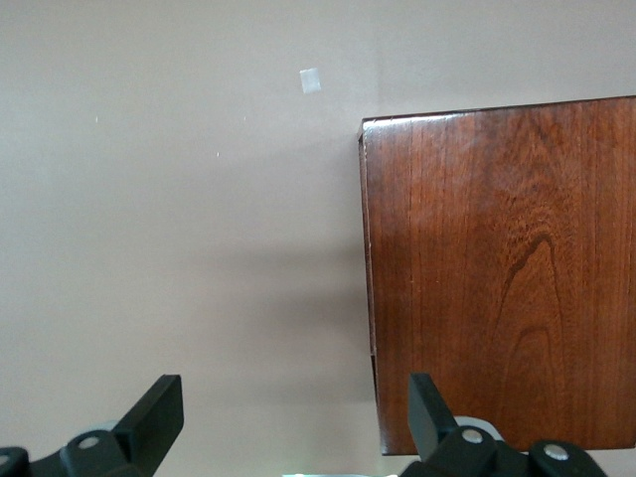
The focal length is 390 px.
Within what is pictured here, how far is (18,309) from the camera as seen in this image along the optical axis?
0.626 metres

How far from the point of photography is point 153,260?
0.594 meters

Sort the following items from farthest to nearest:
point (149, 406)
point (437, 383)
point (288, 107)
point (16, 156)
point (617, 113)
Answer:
1. point (16, 156)
2. point (288, 107)
3. point (437, 383)
4. point (617, 113)
5. point (149, 406)

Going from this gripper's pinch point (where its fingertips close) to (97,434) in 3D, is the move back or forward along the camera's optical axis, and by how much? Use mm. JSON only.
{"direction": "back", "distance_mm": 41}

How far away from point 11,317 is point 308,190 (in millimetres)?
536

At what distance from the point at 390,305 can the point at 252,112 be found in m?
0.338

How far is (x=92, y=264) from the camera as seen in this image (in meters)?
0.601

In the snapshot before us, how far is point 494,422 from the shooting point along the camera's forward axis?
1.279ft

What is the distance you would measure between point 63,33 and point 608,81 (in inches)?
29.25

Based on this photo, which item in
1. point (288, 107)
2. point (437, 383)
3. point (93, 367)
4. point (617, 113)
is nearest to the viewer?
point (617, 113)

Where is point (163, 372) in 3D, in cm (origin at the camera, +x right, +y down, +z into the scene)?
(-26.0, 21.4, 63.2)

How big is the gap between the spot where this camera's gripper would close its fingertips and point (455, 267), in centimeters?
23.8

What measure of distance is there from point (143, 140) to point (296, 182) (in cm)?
23.1

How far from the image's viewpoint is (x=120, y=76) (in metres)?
0.539

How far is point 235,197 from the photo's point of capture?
566 mm

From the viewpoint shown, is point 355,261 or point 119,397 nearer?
point 355,261

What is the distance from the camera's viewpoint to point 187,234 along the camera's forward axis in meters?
0.582

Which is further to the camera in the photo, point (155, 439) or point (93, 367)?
point (93, 367)

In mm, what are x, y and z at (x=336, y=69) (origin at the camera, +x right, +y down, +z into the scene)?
(21, -236, 521)

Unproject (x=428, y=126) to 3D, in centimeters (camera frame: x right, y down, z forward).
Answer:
(9.3, -10.0, 33.1)

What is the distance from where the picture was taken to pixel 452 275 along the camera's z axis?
358 mm

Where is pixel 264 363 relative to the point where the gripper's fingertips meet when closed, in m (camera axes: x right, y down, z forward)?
(-0.080, 0.131, 0.454)

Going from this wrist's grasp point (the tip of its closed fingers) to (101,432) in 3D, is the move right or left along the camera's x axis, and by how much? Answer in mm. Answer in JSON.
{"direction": "left", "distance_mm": 60}

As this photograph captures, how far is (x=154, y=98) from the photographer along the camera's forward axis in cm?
54.3

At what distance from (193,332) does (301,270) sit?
204mm

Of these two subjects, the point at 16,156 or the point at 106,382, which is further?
the point at 106,382

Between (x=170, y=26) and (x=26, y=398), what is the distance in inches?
25.84
